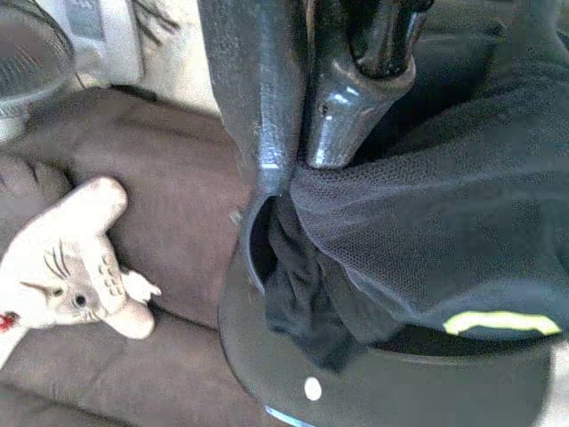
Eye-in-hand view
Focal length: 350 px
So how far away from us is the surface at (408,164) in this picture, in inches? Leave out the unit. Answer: 3.2
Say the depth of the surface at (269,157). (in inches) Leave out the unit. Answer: 2.7
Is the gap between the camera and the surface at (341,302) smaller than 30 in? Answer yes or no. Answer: yes
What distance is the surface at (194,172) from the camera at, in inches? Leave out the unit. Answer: 27.3
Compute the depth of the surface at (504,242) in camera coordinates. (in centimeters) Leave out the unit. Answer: 13.0
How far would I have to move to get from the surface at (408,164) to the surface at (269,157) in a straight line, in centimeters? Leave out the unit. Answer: 3.4
